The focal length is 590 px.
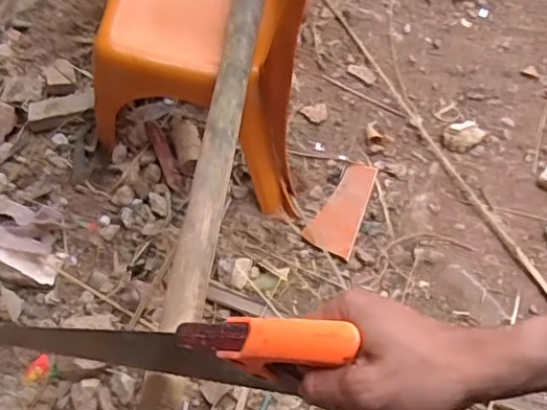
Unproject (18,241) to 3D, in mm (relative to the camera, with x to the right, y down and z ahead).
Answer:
(-326, 46, 740)

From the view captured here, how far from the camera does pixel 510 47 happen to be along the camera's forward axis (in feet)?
3.262

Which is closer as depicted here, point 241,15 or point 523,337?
point 523,337

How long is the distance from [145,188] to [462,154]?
1.532 ft

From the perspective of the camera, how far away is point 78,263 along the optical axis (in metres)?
0.764

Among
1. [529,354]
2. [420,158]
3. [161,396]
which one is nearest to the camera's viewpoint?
[529,354]

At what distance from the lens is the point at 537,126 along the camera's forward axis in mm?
911

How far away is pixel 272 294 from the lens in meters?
0.761

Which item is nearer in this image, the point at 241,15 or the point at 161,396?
the point at 161,396

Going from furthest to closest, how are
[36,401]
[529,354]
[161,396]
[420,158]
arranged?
1. [420,158]
2. [36,401]
3. [161,396]
4. [529,354]

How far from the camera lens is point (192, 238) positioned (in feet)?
1.947

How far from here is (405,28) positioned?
3.280ft

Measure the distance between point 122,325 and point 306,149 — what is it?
370mm

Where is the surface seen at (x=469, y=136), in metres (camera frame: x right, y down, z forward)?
(0.292, -0.103, 0.884)

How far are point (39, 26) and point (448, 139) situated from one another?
696mm

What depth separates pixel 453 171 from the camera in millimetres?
864

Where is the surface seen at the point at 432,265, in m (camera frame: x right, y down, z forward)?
(0.212, 0.080, 0.788)

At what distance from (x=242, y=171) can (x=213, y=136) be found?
0.692ft

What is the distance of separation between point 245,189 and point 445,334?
51.2 cm

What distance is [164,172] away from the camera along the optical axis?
32.58 inches

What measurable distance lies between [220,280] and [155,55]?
29.6cm

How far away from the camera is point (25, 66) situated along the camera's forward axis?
0.935 meters
